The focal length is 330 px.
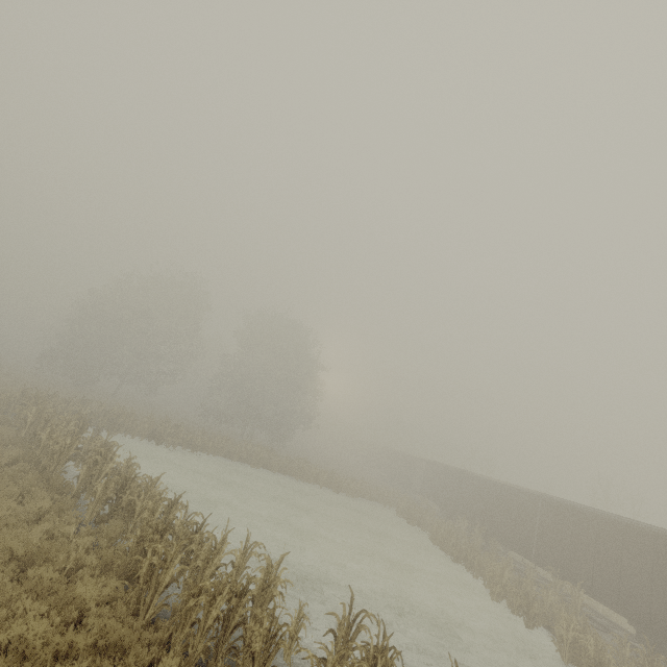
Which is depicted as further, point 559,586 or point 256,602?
point 559,586

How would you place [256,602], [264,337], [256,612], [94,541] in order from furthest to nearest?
1. [264,337]
2. [94,541]
3. [256,602]
4. [256,612]

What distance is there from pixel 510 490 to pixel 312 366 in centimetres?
2879

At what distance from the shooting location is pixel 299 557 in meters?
14.4

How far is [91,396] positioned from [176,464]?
745 inches

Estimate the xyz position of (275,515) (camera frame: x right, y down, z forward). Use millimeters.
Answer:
(-3409, 10719, 19656)

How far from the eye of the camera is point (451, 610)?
14.4m

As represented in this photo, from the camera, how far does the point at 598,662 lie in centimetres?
1127

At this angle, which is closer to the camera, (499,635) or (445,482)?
(499,635)

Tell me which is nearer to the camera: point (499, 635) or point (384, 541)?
point (499, 635)

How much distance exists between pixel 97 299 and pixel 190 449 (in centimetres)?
2620

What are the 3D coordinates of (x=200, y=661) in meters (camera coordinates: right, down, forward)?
(-2.71, 6.67, 6.79)

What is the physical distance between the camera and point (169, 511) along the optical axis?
10703 millimetres

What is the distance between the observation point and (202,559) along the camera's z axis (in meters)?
8.89

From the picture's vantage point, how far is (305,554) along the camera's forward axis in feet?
48.9

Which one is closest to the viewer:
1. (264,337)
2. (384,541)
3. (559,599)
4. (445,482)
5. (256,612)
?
(256,612)

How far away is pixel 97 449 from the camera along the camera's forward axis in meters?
12.8

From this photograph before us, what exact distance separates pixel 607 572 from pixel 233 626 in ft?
56.7

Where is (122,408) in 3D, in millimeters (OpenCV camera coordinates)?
(-15563, 5495, 24594)
